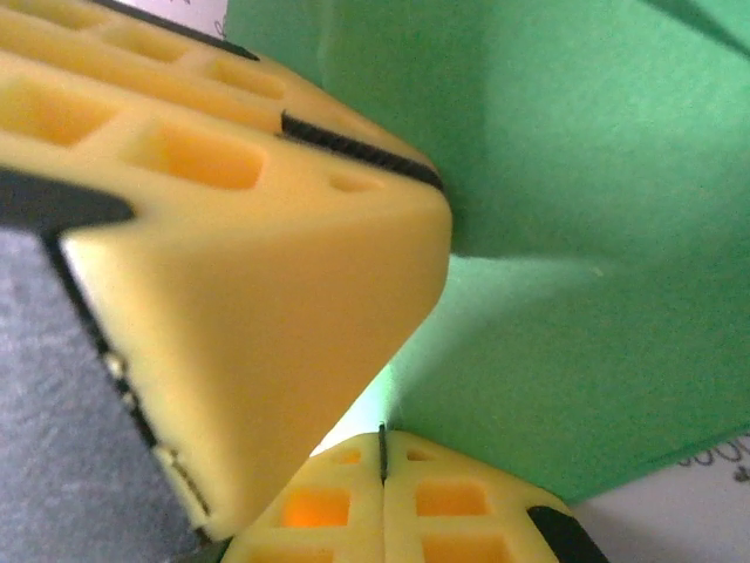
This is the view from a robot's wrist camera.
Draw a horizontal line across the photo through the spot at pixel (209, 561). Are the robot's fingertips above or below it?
above

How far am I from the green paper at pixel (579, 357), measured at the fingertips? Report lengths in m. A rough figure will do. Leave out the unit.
0.05

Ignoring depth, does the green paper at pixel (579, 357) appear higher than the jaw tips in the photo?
yes

